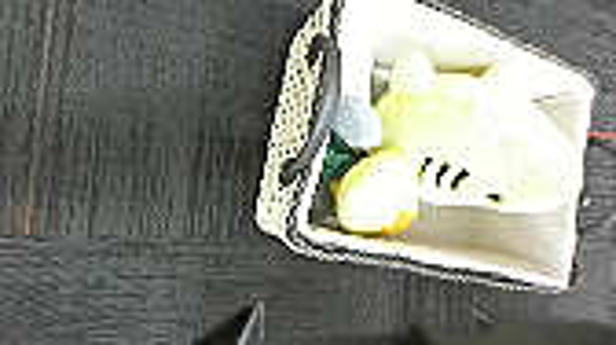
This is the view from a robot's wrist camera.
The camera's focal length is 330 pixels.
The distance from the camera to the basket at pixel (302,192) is 308 mm.
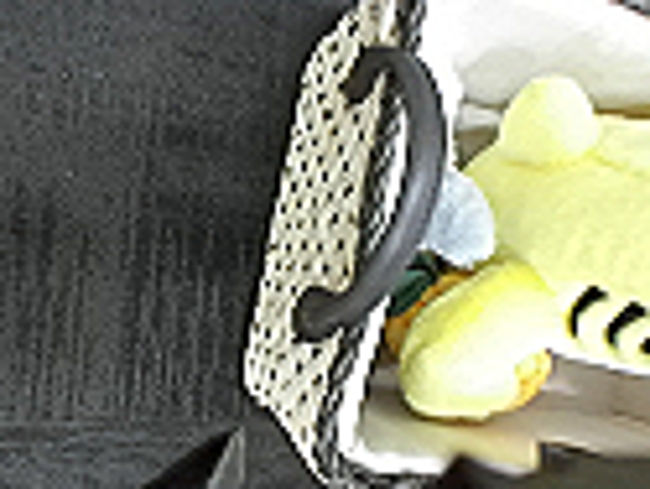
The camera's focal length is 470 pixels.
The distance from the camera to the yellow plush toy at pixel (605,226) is 235 mm.
